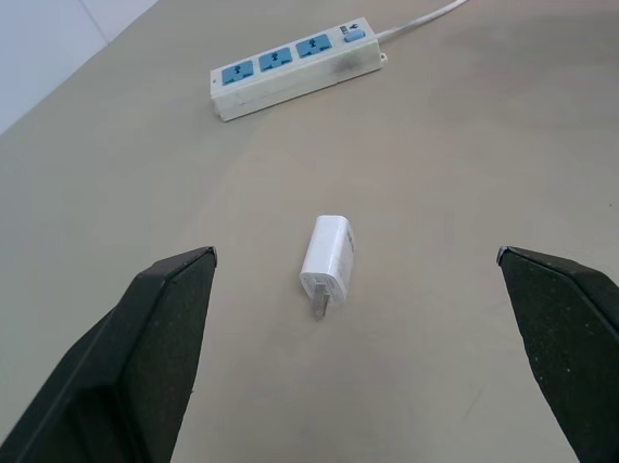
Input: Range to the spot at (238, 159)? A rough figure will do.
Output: The spot at (238, 159) sits about 15in away.
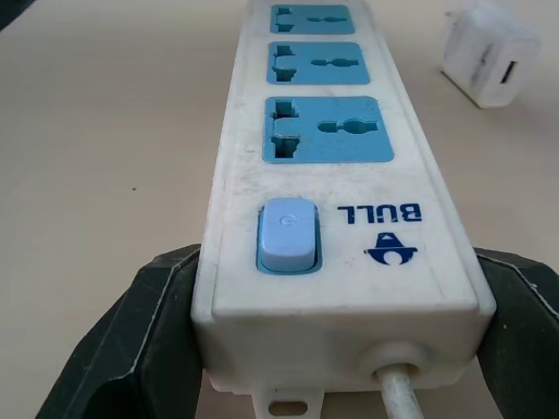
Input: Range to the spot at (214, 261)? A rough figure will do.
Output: The spot at (214, 261) sits about 3in away.
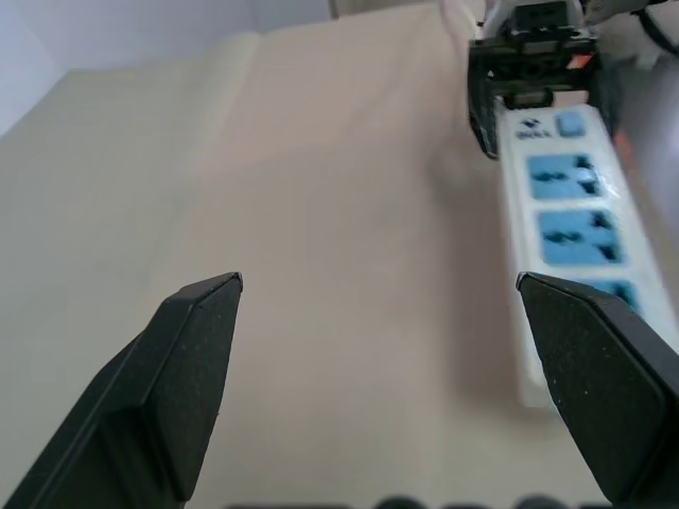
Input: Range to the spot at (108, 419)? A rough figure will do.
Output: The spot at (108, 419) sits about 2in away.
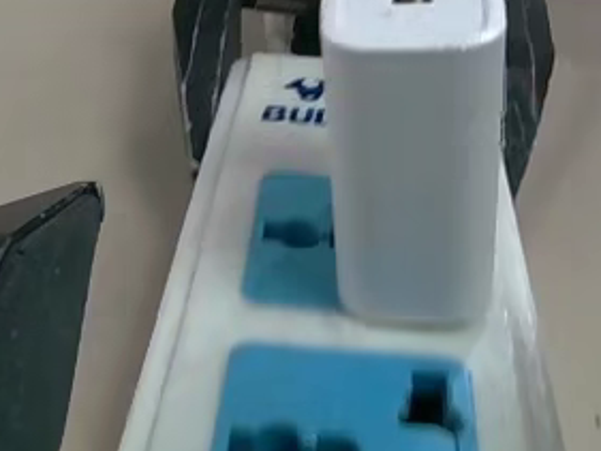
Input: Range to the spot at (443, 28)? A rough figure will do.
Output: The spot at (443, 28) sits about 4in away.
